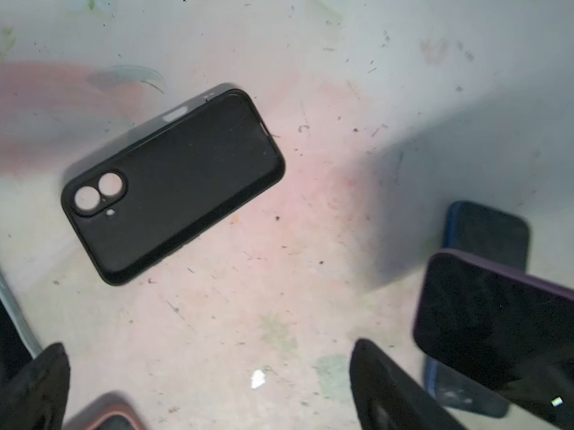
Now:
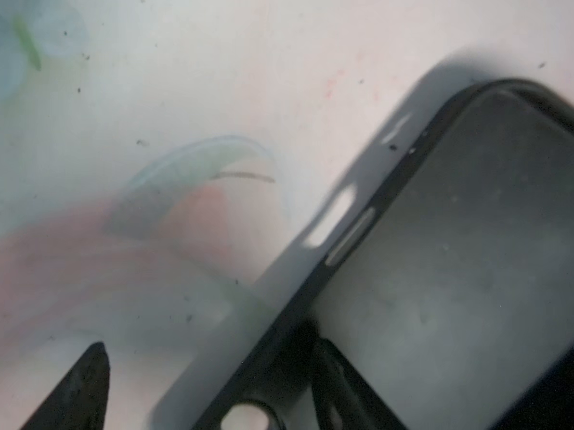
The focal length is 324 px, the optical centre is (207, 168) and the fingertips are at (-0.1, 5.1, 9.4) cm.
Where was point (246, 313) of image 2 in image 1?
[131, 135]
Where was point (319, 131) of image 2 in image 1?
[184, 83]
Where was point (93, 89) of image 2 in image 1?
[110, 27]
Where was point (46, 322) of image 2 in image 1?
[37, 106]
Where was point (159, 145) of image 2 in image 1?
[126, 60]
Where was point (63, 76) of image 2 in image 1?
[100, 17]
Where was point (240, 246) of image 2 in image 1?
[140, 110]
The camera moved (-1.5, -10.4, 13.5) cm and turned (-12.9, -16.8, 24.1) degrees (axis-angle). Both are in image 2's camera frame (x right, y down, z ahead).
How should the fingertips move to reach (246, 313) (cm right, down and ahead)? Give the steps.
In image 1: (131, 135)
Lens distortion: small
Without the rotation = (131, 135) rotated by (12.9, 16.8, -24.1) degrees = (202, 77)
Parallax in y = 77 − 313 = -236 px
Pixels from centre = 77 − 168 = -91 px
Depth = (focal length × move down − pixels from centre × move ahead) / parallax = (324 × (-10.4) − (-91) × 13.5) / (-236) = (-3369.6 − (-1228.5)) / (-236) = -2141.1 / (-236) = 9.1 cm
Right of the camera ≈ 1.1 cm
Down from the camera ≈ 3.8 cm
From the fingertips = (right, down, depth) − fingertips = (1.1, 3.8, 9.1) − (-0.1, 5.1, 9.4) = (1.2, -1.3, -0.3) cm
Between the fingers? maybe
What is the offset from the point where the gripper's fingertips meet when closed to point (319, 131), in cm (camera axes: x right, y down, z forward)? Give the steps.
In image 1: (184, 83)
Lens distortion: small, but non-square pixels can throw off triangulation
Estimated depth ≈ 8.9 cm
Right of the camera = (x − centre x) × depth / focal length = (319 − 207) × 8.9 / 324 = 3.1 cm
Down from the camera = (y − centre y) × depth / focal length = (131 − 168) × 8.9 / 324 = -1.0 cm
From the fingertips = (right, down, depth) − fingertips = (3.1, -1.0, 8.9) − (-0.1, 5.1, 9.4) = (3.2, -6.1, -0.5) cm
Between the fingers? no
